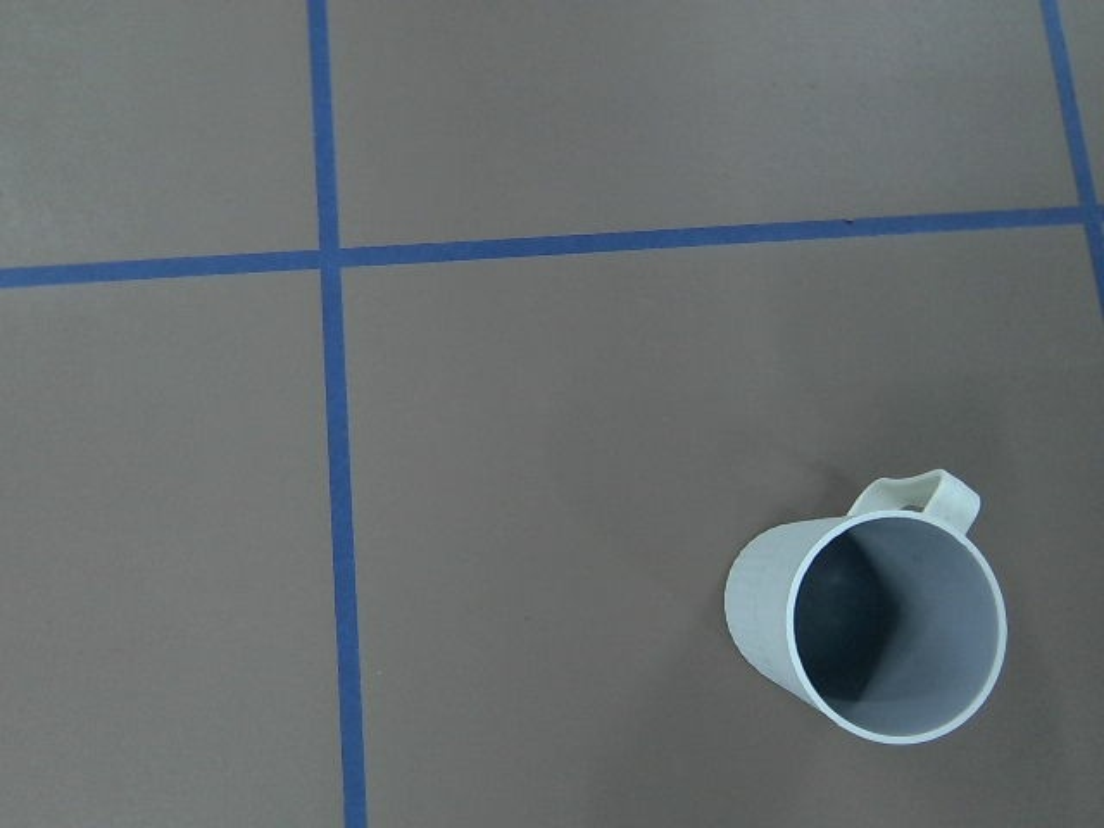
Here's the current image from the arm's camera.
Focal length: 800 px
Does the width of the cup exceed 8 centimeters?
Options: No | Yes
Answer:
Yes
